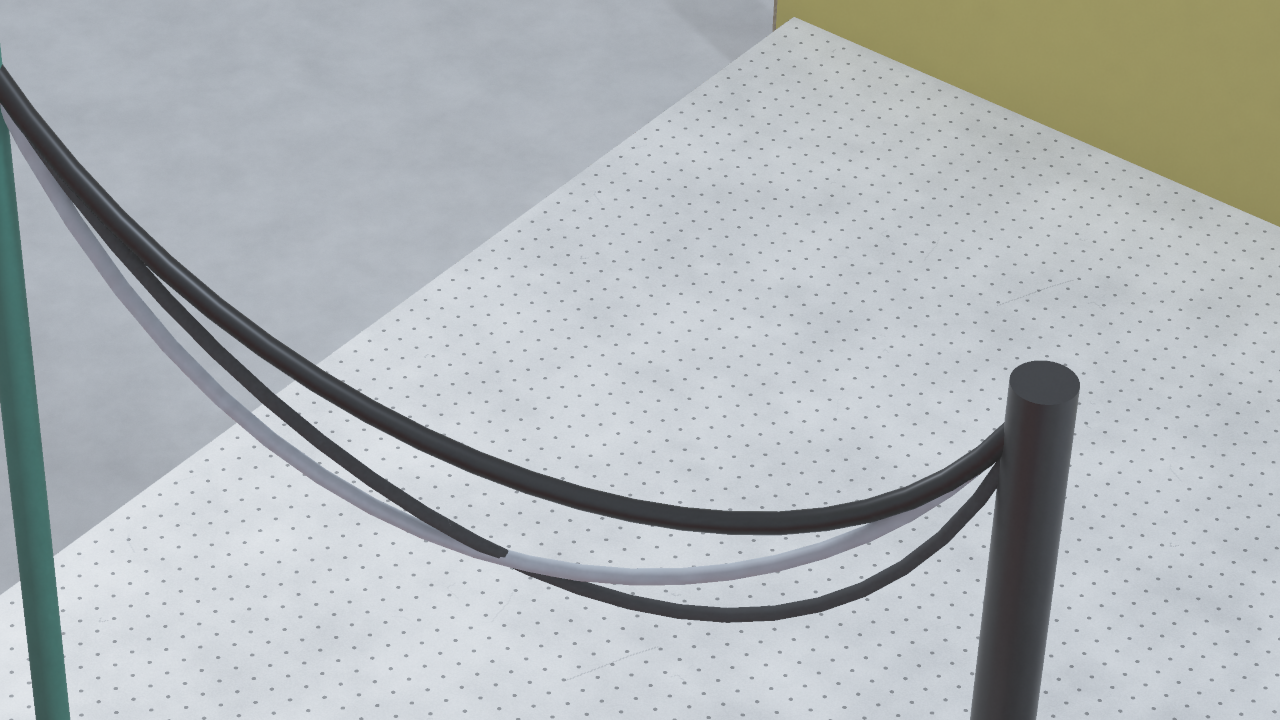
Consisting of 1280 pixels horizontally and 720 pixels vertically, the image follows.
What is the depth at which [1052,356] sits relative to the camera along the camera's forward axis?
1.782 metres

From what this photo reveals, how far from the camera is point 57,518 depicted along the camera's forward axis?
8.756 ft

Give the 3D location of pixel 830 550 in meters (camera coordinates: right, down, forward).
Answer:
(0.068, 0.068, 1.273)

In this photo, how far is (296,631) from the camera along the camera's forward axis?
1.612 m

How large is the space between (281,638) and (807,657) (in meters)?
0.237

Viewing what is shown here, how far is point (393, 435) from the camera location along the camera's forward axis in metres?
1.272

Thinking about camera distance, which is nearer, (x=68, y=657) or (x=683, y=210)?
(x=68, y=657)

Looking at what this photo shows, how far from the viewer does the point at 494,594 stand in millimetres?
1635

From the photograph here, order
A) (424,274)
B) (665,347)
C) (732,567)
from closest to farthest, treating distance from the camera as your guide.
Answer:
(732,567) → (665,347) → (424,274)

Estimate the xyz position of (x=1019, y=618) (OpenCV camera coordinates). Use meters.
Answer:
(0.135, 0.092, 1.266)

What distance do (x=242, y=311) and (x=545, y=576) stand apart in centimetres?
159.6

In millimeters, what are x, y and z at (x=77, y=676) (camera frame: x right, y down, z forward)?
(-250, 141, 1586)

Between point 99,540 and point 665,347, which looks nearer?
point 99,540

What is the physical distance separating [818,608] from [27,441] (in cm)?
29.4

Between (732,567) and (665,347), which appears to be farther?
(665,347)

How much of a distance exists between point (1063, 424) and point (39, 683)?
1.386 ft

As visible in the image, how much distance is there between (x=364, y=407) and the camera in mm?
1268

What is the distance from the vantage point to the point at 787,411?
1.743m

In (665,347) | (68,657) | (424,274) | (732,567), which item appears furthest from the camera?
(424,274)

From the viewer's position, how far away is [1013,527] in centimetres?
124.2

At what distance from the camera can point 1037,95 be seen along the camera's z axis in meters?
1.932

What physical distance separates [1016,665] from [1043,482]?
86mm

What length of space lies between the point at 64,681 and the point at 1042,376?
1.357 feet
